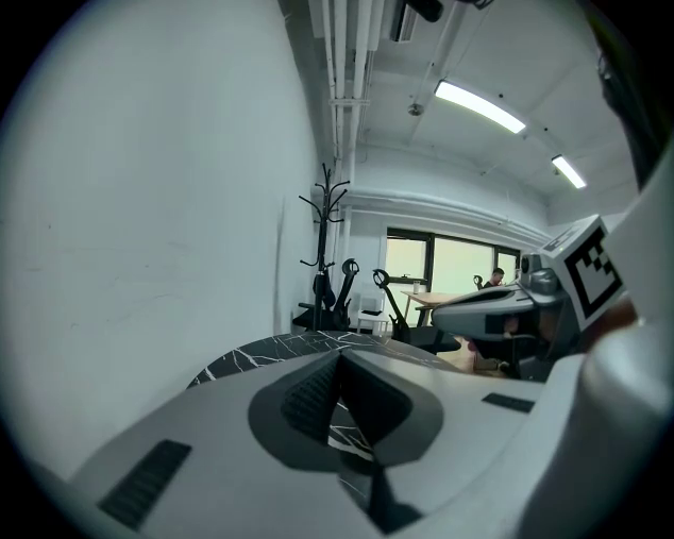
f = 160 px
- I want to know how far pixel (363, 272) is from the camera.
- 2387 mm
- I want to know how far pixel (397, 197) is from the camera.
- 1892 mm
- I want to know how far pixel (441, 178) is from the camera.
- 2189 mm
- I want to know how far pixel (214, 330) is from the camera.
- 515 mm
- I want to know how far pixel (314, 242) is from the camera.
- 2407 mm
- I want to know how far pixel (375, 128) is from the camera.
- 2090 mm
